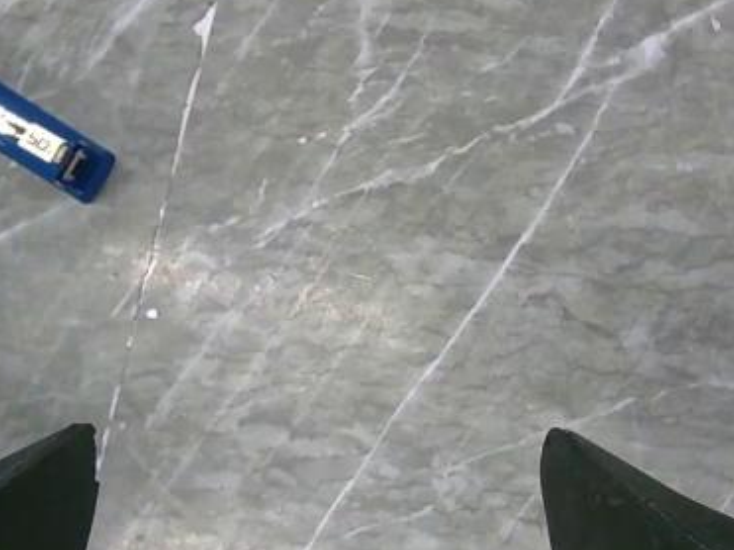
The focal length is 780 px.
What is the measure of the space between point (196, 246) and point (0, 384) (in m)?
0.137

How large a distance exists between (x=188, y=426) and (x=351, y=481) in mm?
91

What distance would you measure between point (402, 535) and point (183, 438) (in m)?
0.124

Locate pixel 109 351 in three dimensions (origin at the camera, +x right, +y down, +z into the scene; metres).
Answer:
(-0.139, 0.041, 0.415)

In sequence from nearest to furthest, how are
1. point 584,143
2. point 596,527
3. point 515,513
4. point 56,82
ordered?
1. point 596,527
2. point 515,513
3. point 584,143
4. point 56,82

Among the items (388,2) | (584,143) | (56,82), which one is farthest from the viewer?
(56,82)

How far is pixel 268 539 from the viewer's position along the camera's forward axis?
0.377m

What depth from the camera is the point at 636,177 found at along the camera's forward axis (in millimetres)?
378

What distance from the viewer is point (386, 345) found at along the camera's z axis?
38.5 cm

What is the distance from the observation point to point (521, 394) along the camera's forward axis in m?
0.368

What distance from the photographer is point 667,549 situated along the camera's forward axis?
0.088m

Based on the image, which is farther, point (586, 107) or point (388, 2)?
point (388, 2)

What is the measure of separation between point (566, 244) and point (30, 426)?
0.299 metres

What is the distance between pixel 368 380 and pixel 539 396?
0.082 metres

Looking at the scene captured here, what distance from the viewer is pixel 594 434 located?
1.174 feet

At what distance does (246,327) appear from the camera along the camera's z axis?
0.402m

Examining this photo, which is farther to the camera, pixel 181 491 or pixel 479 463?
pixel 181 491

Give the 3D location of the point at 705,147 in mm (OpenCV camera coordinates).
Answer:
(158, -59, 374)

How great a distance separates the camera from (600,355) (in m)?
0.365

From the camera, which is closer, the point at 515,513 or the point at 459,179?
the point at 515,513

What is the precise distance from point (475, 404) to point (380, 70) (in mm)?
179

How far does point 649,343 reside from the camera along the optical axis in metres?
0.361

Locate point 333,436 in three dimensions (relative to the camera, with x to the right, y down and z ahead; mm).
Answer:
(-17, 80, 382)
